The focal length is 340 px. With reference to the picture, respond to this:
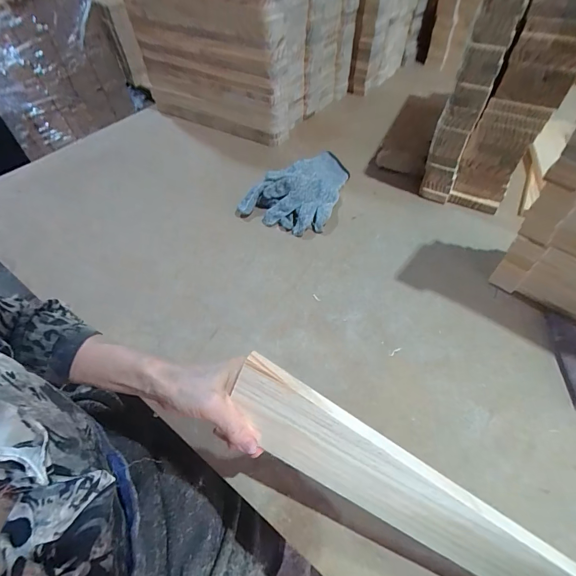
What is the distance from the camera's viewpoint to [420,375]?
1.310 feet

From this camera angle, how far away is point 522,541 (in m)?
0.244

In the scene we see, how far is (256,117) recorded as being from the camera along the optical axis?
0.722 metres

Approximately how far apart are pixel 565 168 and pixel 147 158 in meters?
0.729

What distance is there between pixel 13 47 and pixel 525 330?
7.692ft

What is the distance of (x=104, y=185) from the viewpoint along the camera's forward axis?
70.6 cm

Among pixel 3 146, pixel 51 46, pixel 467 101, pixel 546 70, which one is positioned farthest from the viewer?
pixel 51 46

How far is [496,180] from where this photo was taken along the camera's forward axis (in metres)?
0.553

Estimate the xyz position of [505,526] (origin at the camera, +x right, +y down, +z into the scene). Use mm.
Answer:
(157, 172, 247)

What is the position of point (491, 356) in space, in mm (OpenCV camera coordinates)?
(247, 83, 414)

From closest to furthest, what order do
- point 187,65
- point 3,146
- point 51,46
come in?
point 187,65, point 3,146, point 51,46

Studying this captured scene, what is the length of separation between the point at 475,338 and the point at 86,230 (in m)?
0.621

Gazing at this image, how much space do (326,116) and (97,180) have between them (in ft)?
1.781

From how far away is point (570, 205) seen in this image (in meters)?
0.354

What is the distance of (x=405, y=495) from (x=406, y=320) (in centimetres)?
22.9

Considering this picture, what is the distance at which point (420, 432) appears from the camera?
0.361m

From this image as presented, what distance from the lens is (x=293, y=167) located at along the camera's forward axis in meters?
0.603

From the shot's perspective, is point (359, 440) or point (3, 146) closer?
point (359, 440)

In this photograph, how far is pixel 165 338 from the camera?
0.450 meters

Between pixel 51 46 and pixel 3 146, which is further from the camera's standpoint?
pixel 51 46

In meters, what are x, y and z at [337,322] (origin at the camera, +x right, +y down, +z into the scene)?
(0.066, 0.046, 0.453)

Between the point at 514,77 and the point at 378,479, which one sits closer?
the point at 378,479

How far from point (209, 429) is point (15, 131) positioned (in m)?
2.010
